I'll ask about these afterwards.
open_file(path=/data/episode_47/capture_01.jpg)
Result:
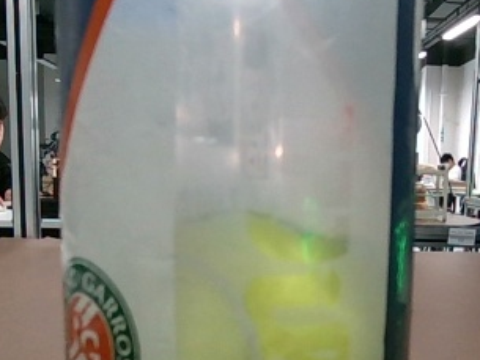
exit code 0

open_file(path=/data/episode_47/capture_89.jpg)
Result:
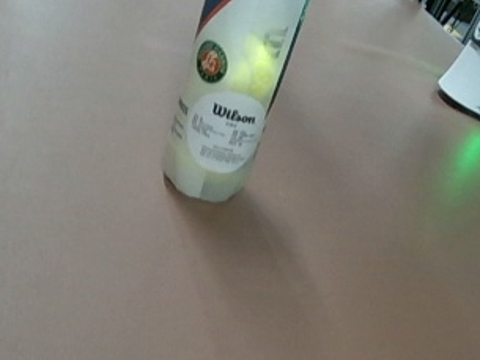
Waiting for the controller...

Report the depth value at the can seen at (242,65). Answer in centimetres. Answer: Roughly 45.7 cm.
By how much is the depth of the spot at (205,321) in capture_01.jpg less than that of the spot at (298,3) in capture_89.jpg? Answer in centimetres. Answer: 34.6 cm.
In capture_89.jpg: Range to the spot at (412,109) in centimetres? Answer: Roughly 89.7 cm.
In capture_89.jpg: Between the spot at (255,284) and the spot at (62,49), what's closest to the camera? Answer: The spot at (255,284).
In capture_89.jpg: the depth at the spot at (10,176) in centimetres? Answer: Roughly 47.4 cm.
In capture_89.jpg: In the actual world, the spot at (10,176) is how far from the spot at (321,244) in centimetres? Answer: Roughly 25.5 cm.
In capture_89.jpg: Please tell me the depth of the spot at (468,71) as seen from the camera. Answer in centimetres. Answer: Roughly 95.0 cm.
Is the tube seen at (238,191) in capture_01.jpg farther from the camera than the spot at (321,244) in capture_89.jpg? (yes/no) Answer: No.
